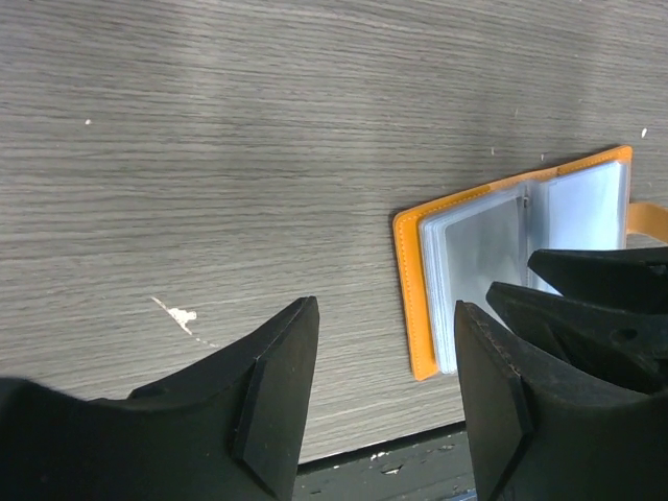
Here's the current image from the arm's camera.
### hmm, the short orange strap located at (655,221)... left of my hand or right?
Right

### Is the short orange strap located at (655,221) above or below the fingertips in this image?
Above

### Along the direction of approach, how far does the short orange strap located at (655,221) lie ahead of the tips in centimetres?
11.7 cm

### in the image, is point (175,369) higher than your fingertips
No

